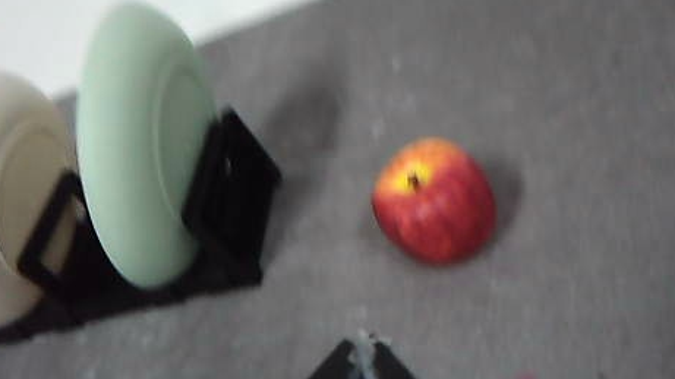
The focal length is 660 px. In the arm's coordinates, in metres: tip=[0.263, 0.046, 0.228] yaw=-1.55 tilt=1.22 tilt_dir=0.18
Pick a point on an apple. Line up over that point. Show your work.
Apple: at (434, 201)
Spot straight below the gripper: below the picture
Error right in the picture ≈ -0.020 m
Error up in the picture ≈ 0.204 m
Picture right, in the arm's axes = (cos(yaw), sin(yaw)) = (cos(-1.55), sin(-1.55)) = (0.021, -1.000)
Picture up, in the arm's axes = (-sin(yaw), cos(yaw)) = (1.000, 0.021)
Move = error right * picture right + error up * picture up = -0.020 * (0.021, -1.000) + 0.204 * (1.000, 0.021) = (0.204, 0.024) m
New position = tip + move = (0.263, 0.046) + (0.204, 0.024) = (0.467, 0.070) m
Distance to move = sqrt(0.204^2 + 0.024^2) = 0.205 m
Lined up before moving (within 0.02 m)? 0.205 >= 0.02, so no
